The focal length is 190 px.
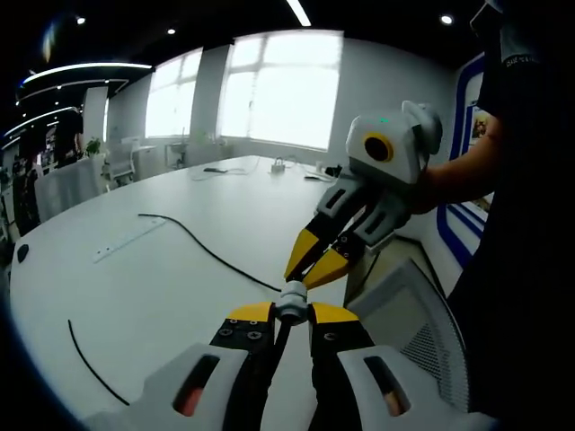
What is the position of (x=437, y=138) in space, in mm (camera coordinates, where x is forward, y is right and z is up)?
(117, 125, 68)

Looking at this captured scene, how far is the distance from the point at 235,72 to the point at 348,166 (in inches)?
131.37

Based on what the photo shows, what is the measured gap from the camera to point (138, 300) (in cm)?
26.2

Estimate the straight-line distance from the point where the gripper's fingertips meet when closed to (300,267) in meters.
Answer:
0.057

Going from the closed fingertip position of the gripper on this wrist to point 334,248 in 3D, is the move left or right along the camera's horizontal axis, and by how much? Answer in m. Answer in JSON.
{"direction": "right", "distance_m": 0.035}

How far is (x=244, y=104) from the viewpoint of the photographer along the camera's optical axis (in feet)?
8.321

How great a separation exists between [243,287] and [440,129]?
1.340 feet

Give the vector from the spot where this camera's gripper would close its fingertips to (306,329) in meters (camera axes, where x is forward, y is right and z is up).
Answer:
(0.180, 0.025, -0.140)

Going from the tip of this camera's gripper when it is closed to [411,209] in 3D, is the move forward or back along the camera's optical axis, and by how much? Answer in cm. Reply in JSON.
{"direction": "forward", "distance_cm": 4.2}

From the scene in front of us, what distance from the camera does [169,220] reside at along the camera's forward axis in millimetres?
556

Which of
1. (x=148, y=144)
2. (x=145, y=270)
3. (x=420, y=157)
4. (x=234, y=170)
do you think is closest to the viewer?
(x=420, y=157)

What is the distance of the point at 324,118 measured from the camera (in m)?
2.265

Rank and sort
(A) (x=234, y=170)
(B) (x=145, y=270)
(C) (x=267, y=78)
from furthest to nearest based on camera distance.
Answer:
(C) (x=267, y=78) → (A) (x=234, y=170) → (B) (x=145, y=270)

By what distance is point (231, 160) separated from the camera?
171.3cm

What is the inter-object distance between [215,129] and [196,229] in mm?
2859

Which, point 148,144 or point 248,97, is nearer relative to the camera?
point 248,97

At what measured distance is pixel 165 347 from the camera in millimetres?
201

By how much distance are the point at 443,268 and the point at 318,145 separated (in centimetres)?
219.3

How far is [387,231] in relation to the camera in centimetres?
15.1

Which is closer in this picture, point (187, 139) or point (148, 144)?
point (187, 139)

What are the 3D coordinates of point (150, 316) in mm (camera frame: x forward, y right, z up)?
(242, -256, -180)

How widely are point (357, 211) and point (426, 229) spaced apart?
265.5 cm

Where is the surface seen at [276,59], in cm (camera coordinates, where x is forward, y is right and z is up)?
(210.8, -21.7, 236.2)

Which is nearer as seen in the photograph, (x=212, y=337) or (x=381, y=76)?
(x=212, y=337)

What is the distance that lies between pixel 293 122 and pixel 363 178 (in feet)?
8.473

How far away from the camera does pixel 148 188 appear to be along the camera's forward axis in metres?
0.800

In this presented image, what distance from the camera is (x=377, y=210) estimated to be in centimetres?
16.5
